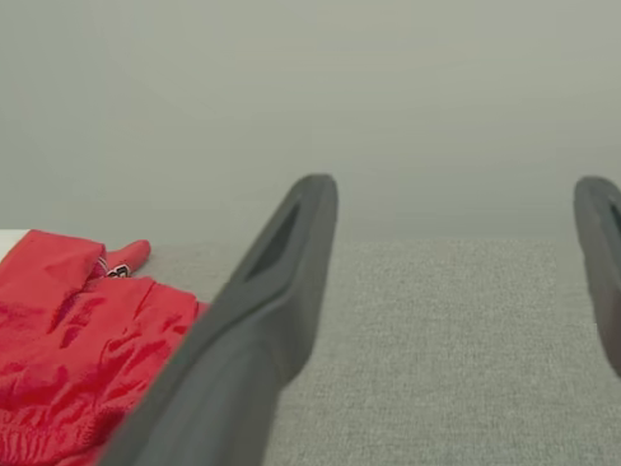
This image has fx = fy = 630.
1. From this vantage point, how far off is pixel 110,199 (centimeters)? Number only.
85.6
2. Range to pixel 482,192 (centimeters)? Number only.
70.7
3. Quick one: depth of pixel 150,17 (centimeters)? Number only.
71.8
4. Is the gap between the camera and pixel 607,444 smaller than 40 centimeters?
Yes.
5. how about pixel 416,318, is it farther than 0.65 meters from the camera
No.
